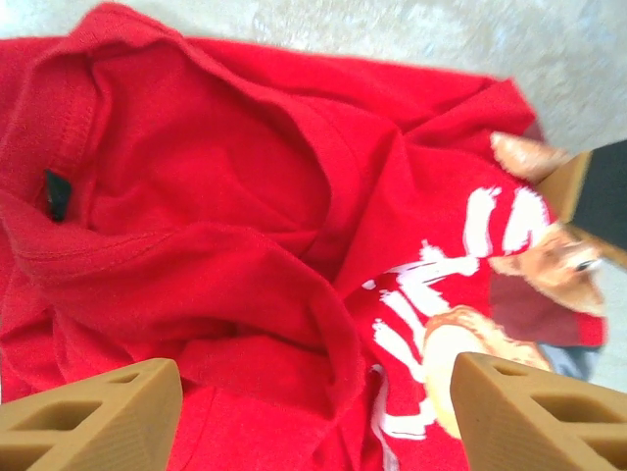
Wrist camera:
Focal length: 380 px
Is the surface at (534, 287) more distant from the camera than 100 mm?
Yes.
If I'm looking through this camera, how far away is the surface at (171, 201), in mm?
183 mm from the camera.
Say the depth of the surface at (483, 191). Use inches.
That's 6.4 in.
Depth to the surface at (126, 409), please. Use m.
Maybe 0.070 m.
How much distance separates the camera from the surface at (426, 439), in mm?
154 mm.
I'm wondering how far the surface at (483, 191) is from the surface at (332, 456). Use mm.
Approximately 130 mm.
